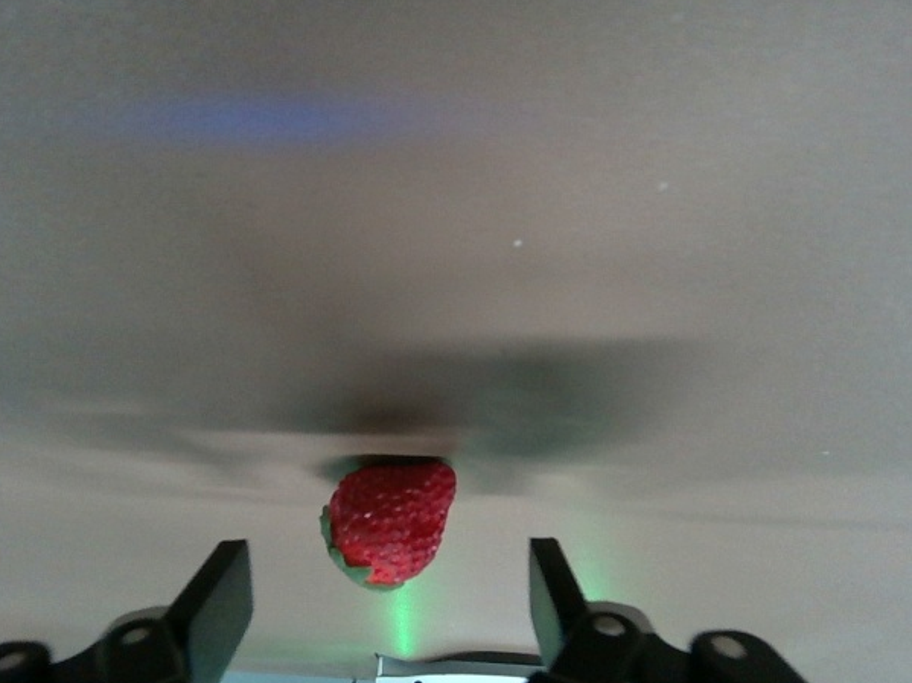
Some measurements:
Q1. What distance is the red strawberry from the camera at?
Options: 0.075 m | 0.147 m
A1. 0.147 m

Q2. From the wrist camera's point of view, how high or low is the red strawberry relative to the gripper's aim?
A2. 0.019 m up

